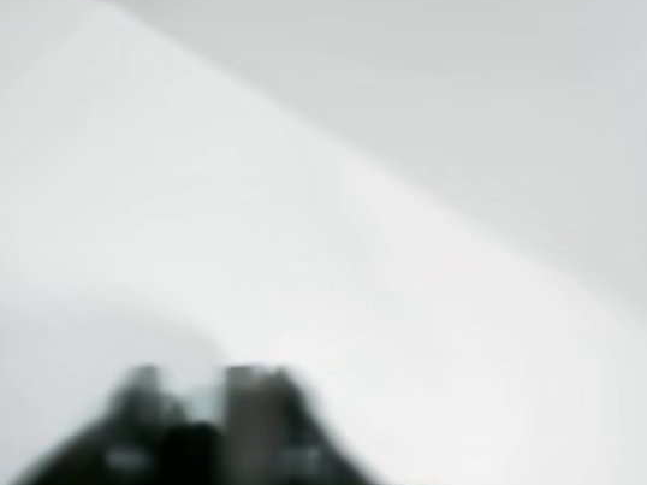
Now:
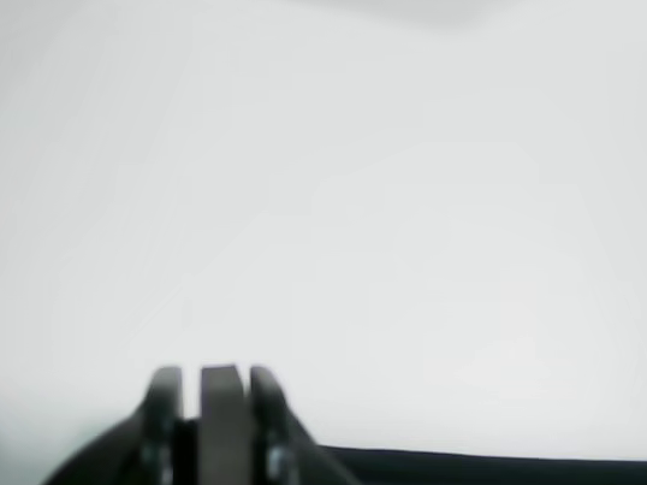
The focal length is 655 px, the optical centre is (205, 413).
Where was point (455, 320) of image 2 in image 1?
out of view
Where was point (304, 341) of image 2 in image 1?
out of view
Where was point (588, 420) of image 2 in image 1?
out of view
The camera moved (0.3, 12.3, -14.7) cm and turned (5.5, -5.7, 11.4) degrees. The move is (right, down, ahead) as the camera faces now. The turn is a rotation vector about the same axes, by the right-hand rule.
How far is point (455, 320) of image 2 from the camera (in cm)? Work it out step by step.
In image 1: out of view, so can't triangulate
Estimated depth ≈ 22.5 cm
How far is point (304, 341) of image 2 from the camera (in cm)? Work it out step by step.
In image 1: out of view, so can't triangulate
Estimated depth ≈ 23.1 cm
